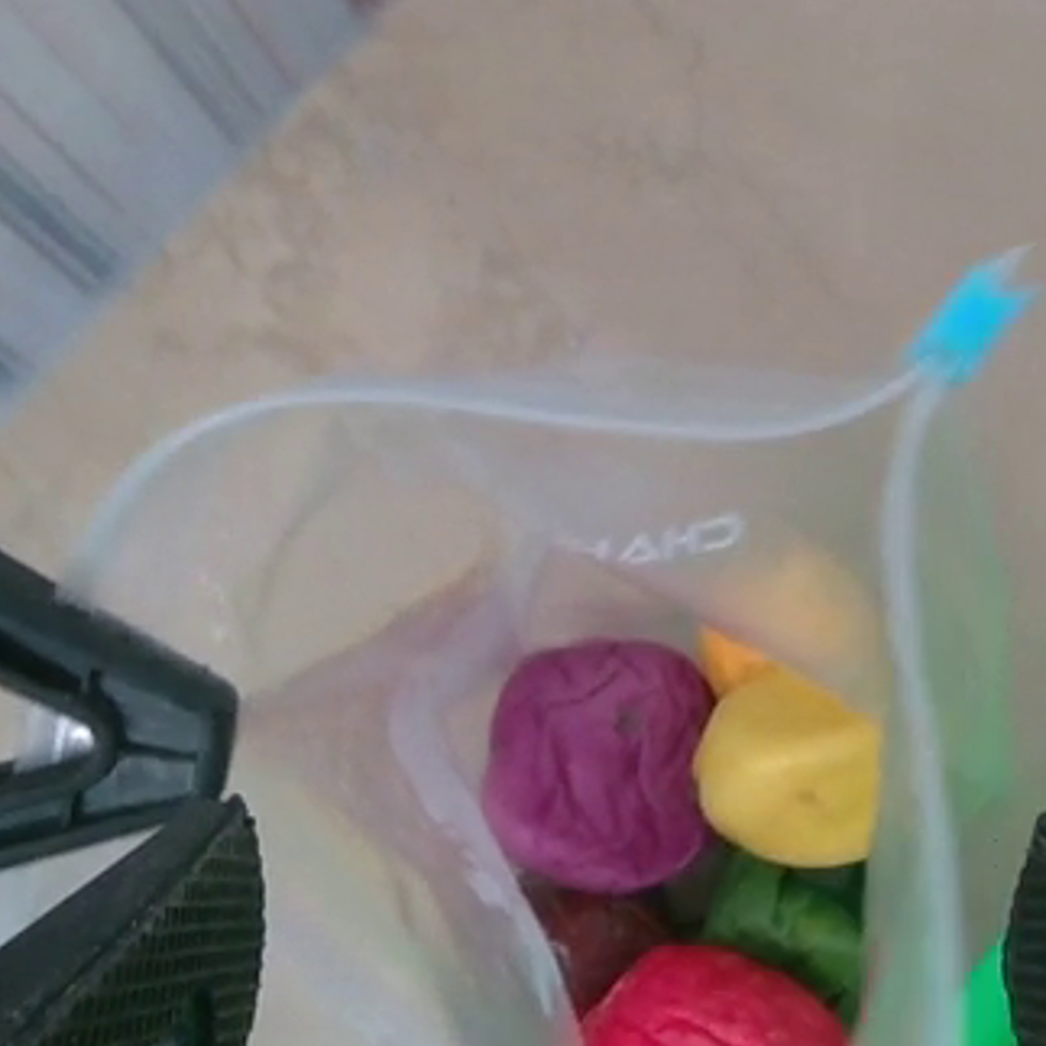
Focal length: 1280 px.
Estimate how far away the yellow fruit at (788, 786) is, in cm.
33.8
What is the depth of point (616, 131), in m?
0.589
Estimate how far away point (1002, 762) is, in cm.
42.8
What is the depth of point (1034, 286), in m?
0.503
